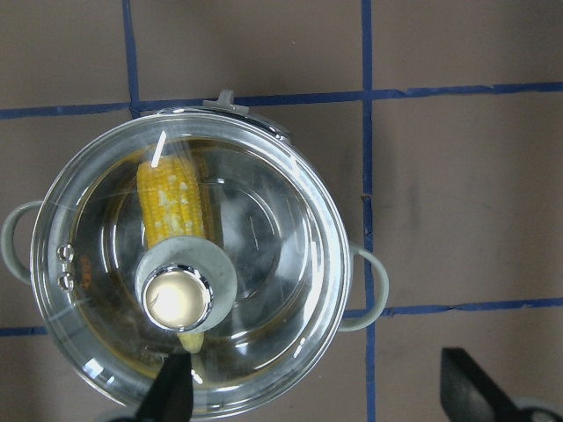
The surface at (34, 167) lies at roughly 17.0 inches from the camera.
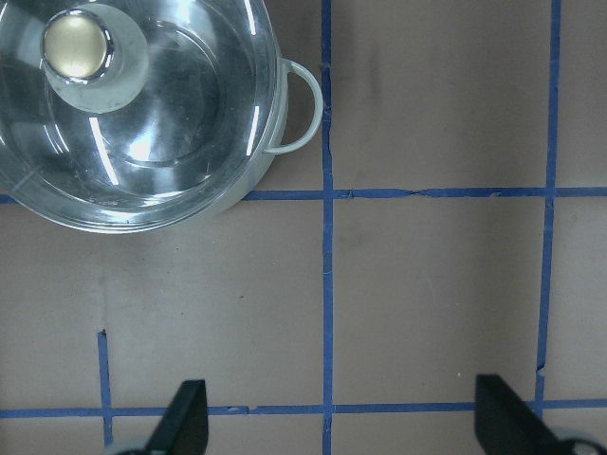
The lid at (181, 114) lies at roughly 15.7 inches from the camera.
